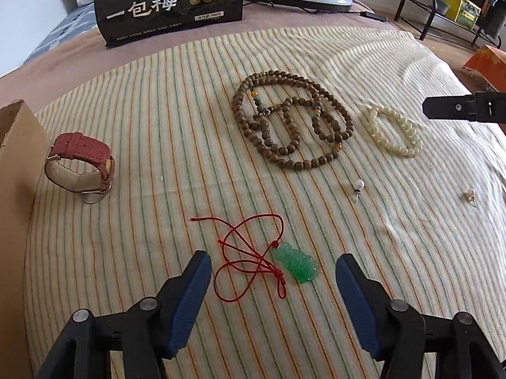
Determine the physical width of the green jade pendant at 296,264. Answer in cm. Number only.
1.6
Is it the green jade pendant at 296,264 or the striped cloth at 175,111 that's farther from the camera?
striped cloth
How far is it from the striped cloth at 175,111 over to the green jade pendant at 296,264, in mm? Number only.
167
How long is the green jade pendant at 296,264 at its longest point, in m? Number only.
0.031
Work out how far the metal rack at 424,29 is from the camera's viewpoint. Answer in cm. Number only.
118.9
